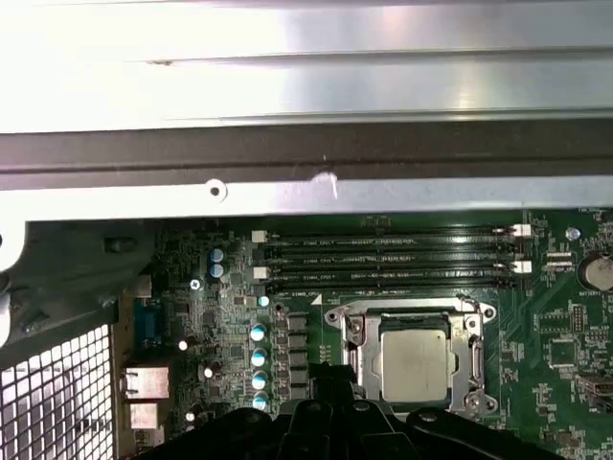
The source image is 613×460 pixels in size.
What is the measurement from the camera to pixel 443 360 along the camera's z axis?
220mm

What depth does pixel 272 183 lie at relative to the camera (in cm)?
7.9

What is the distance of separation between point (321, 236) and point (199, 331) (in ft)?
0.306

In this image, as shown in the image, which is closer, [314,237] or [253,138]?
[253,138]

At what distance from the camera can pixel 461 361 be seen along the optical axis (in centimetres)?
22.1

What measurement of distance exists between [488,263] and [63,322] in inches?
8.55

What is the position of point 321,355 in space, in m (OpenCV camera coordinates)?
(0.009, 0.072, 0.228)

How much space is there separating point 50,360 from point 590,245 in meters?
0.288

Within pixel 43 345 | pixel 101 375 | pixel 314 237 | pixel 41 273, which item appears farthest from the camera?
pixel 314 237

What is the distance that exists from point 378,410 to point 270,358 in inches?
5.36

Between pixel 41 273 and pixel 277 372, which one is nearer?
pixel 41 273

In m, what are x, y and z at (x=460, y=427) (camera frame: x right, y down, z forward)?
(0.040, 0.051, 0.098)

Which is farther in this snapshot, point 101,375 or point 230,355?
point 230,355

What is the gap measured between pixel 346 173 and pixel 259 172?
18 millimetres

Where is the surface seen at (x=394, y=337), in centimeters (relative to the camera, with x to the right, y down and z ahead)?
(5.1, 6.0, 22.0)

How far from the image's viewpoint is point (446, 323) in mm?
222

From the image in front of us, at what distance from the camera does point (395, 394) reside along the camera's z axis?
0.724 feet

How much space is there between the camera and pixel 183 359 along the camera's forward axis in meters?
0.228

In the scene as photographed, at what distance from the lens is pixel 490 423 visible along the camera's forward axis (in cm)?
22.8

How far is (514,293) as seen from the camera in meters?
0.228

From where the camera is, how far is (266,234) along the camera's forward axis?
0.214 meters

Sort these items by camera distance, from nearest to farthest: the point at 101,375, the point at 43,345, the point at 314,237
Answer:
the point at 43,345, the point at 101,375, the point at 314,237

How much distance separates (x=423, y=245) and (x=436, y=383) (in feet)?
0.266
